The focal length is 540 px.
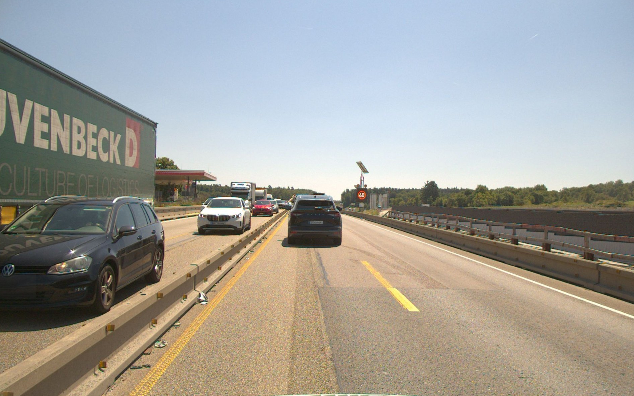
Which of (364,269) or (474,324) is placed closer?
(474,324)

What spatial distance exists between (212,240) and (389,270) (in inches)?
368

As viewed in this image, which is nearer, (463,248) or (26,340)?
(26,340)

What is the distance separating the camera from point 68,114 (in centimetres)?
1201

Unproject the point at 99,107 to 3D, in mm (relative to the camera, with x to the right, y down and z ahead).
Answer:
(-5577, -2203, 13852)

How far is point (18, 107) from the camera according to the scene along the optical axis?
32.6 ft

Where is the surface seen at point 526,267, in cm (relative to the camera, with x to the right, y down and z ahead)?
(518, 164, 1329)

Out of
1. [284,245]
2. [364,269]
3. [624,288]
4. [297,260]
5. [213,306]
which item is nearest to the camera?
[213,306]

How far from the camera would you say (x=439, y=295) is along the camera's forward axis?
870 cm

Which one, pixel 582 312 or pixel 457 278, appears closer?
pixel 582 312

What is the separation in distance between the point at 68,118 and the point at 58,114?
53cm

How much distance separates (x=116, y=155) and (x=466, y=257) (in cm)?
1024

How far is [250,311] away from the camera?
7310mm

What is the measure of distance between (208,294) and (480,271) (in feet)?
20.7

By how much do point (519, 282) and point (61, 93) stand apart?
33.6 feet

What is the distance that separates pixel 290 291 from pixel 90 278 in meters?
3.18

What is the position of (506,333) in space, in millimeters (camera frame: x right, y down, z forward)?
(2244, 1527, 6373)

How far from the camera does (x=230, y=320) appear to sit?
6715 mm

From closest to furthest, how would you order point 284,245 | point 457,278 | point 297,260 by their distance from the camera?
point 457,278 → point 297,260 → point 284,245

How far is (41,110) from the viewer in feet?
35.4

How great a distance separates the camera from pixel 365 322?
6.77 meters

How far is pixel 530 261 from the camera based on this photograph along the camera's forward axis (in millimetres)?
13400

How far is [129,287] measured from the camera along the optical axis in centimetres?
841
